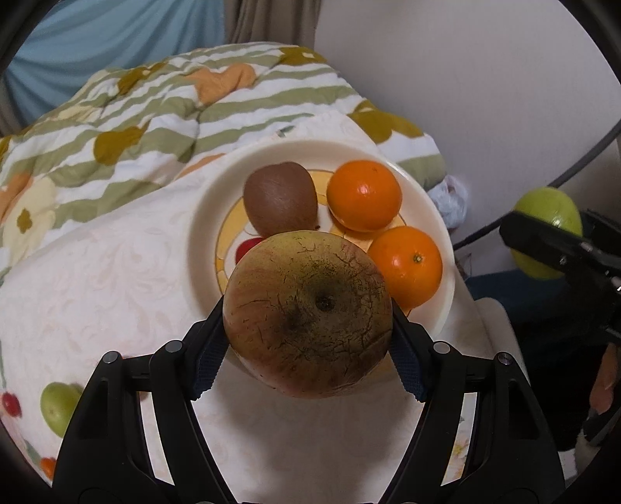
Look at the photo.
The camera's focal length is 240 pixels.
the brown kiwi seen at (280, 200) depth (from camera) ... 155 millimetres
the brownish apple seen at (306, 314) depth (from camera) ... 72 millimetres
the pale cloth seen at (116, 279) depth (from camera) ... 150 millimetres
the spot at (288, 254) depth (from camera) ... 84 millimetres
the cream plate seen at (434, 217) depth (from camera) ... 181 millimetres
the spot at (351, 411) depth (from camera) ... 136 millimetres
